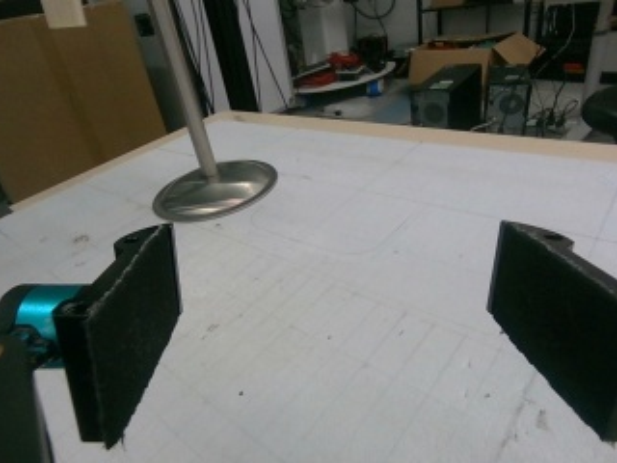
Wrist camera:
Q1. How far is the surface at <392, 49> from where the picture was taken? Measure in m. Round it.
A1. 3.31m

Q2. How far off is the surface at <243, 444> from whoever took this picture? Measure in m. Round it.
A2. 0.21m

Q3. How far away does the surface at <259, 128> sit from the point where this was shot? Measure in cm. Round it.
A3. 65cm

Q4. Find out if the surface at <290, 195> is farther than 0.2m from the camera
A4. yes

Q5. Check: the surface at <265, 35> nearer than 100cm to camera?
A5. no

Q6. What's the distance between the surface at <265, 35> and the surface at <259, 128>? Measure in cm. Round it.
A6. 204cm

